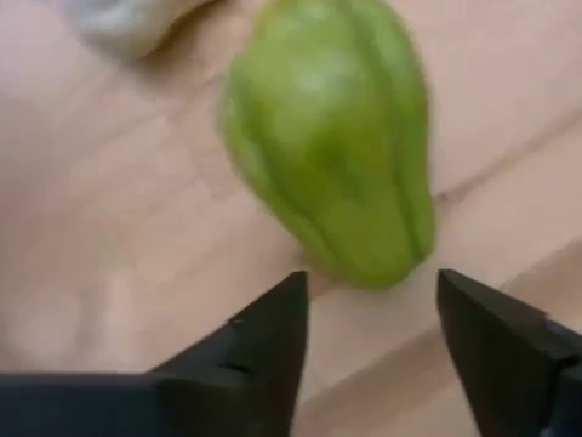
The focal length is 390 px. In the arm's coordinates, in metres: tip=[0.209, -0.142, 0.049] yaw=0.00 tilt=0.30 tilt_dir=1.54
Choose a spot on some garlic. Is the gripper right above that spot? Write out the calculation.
Garlic: at (125, 26)
Going straight down, the gripper lands at: (363, 275)
Error right in the picture ≈ -0.085 m
Error up in the picture ≈ 0.090 m
Picture right, in the arm's axes = (cos(yaw), sin(yaw)) = (cos(0.00), sin(0.00)) = (1.000, 0.000)
Picture up, in the arm's axes = (-sin(yaw), cos(yaw)) = (0.000, 1.000)
Move = error right × picture right + error up × picture up = -0.085 × (1.000, 0.000) + 0.090 × (0.000, 1.000) = (-0.085, 0.090) m
New position = tip + move = (0.209, -0.142) + (-0.085, 0.090) = (0.124, -0.052) m
Length of the move = √((-0.085)² + 0.090²) = 0.124 m
Lined up (within 0.02 m)? 0.124 ≥ 0.02, so no
